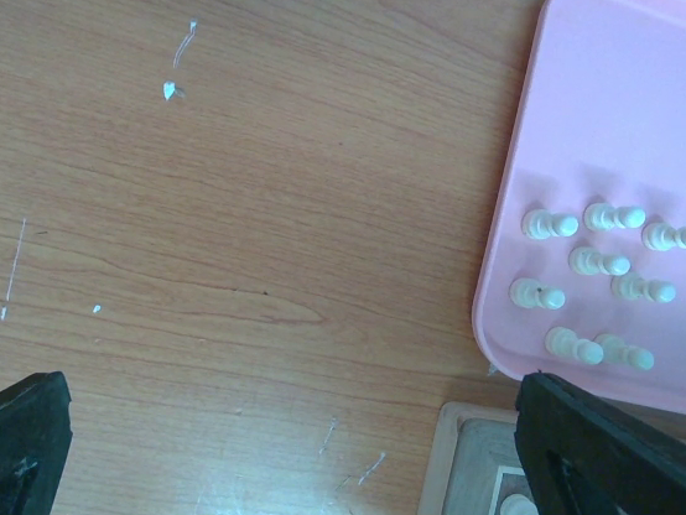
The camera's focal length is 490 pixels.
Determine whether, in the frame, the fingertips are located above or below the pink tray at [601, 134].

In the frame, the fingertips are below the pink tray at [601, 134].

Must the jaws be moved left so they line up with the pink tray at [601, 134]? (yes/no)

No.

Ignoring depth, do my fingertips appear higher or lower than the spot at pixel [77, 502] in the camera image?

The fingertips are higher in the camera image.

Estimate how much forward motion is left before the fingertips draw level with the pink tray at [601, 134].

About 19.0 cm along the axis.

